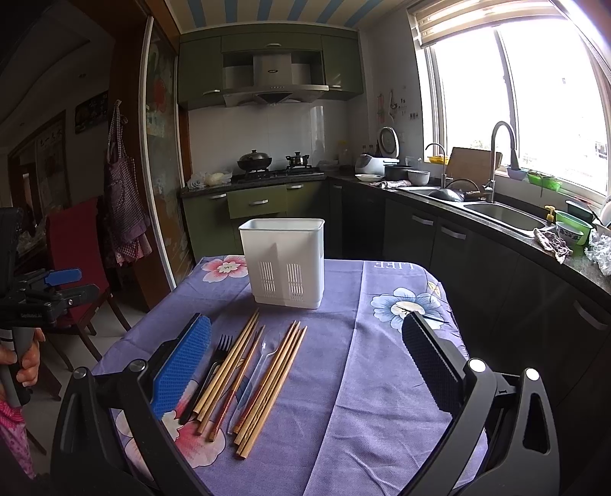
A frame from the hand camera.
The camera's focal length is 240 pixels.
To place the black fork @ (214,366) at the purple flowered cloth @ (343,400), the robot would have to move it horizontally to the right in the image.
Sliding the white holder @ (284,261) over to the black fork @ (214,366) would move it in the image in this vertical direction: down.
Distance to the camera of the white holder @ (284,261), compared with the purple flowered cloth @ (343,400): farther.
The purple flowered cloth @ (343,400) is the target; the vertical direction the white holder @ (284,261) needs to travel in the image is down.
